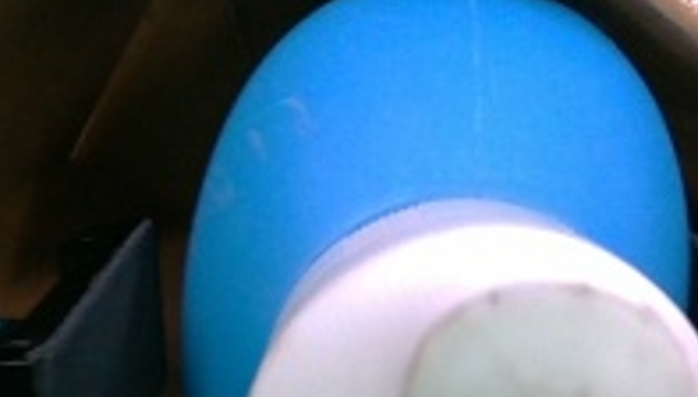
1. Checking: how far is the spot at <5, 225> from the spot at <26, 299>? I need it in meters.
Around 0.028 m
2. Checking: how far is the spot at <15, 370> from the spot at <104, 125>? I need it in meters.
Around 0.175 m
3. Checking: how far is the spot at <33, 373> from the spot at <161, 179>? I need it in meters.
Around 0.172 m
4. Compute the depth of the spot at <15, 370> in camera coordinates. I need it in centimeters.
Around 6.8 cm
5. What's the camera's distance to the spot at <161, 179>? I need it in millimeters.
Around 236 mm
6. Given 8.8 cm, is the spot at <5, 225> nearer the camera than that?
No
